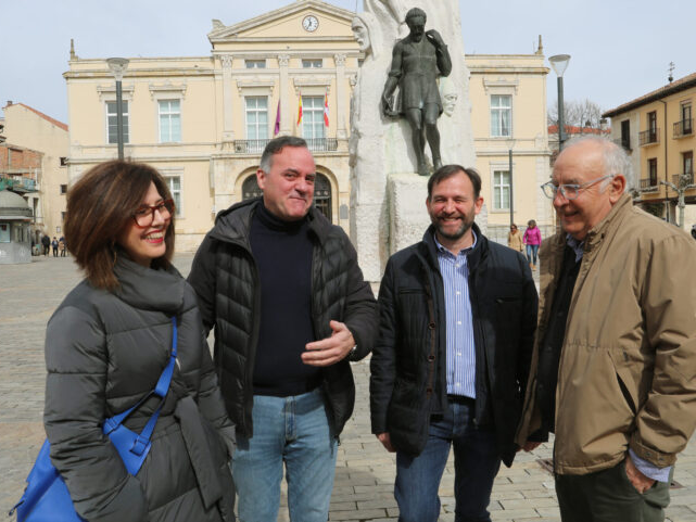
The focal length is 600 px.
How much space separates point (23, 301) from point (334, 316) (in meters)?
13.3

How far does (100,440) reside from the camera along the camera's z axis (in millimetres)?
1658

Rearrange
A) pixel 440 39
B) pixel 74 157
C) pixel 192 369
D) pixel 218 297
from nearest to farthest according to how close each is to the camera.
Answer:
1. pixel 192 369
2. pixel 218 297
3. pixel 440 39
4. pixel 74 157

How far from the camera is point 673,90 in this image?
41142 millimetres

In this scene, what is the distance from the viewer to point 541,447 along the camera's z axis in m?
4.34

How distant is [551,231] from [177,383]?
39198 mm

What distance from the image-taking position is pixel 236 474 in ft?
8.15

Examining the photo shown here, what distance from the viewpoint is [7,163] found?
48.9 m

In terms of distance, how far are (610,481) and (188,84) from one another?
131 ft

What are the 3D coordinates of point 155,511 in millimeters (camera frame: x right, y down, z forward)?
(-563, 734, 1760)

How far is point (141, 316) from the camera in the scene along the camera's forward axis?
180 centimetres

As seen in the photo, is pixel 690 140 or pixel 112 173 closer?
pixel 112 173

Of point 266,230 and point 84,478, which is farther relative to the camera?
point 266,230

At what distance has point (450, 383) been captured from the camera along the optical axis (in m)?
2.53

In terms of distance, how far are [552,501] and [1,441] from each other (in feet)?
13.0

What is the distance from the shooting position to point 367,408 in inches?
214

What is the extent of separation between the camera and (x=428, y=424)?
2465 millimetres

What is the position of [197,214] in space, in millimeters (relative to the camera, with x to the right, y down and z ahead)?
(-9631, -2979, 38377)

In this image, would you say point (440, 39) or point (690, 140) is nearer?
point (440, 39)

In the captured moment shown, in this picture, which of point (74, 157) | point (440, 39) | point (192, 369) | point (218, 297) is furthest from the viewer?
point (74, 157)

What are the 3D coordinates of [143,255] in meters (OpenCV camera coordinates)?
(-0.64, -0.02, 1.88)

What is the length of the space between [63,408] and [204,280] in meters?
0.92

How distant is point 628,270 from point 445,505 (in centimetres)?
209
